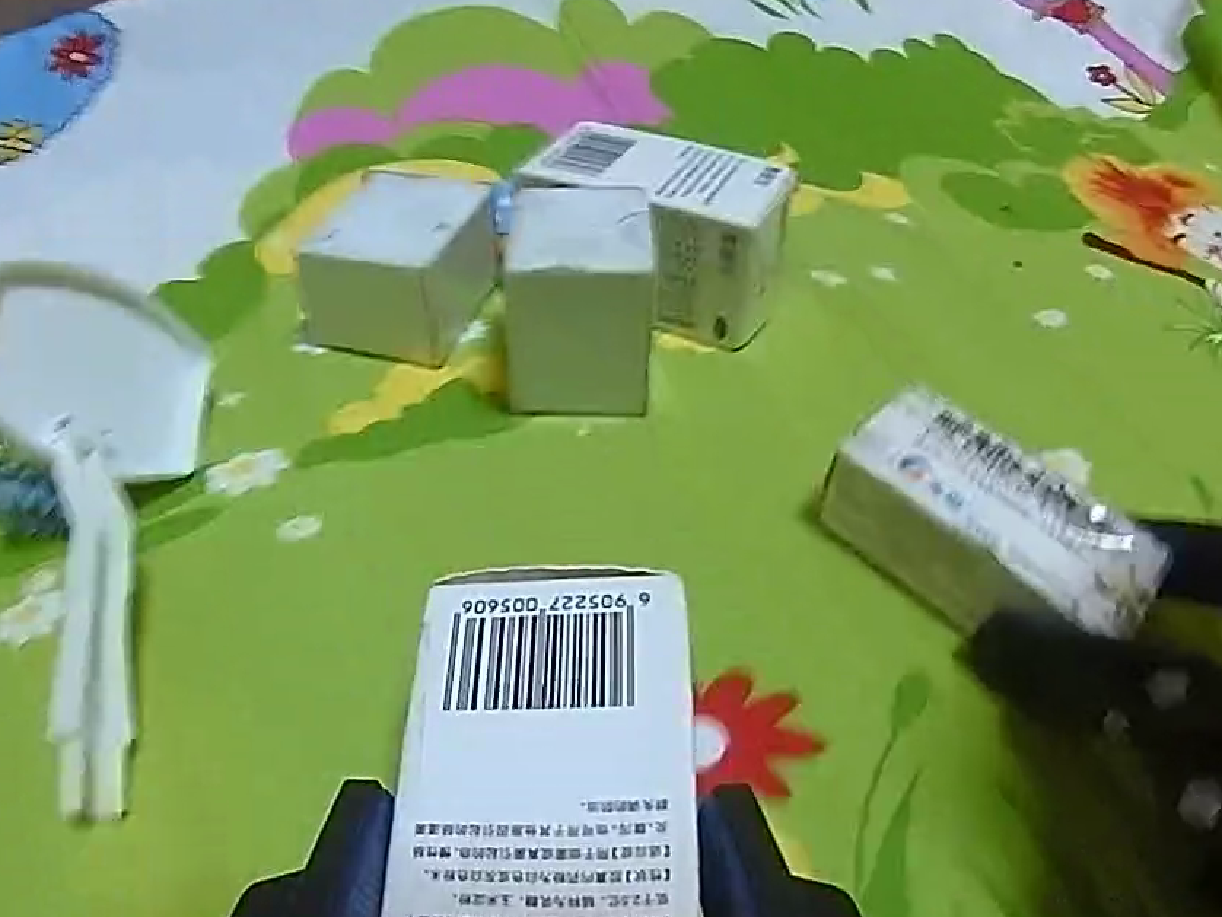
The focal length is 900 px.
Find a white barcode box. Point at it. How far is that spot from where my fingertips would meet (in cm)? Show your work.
Where the fingertips would meet: pixel (540, 801), depth ≈ 13.1 cm
White barcode box: pixel (550, 802), depth ≈ 10.9 cm
Forward = object depth - fingertip depth = 10.9 - 13.1 = -2.2 cm
Right of the fingertips ≈ 0.1 cm
Down from the fingertips ≈ -0.6 cm
Distance = sqrt(forward^2 + right^2 + down^2) = sqrt((-2.2)^2 + 0.1^2 + (-0.6)^2) = 2.3 cm
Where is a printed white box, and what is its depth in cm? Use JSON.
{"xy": [703, 226], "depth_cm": 21.0}
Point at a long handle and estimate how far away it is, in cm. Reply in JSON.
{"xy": [91, 438], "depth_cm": 18.5}
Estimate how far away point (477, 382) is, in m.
0.229
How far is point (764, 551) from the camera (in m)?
0.191
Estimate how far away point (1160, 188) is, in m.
0.317
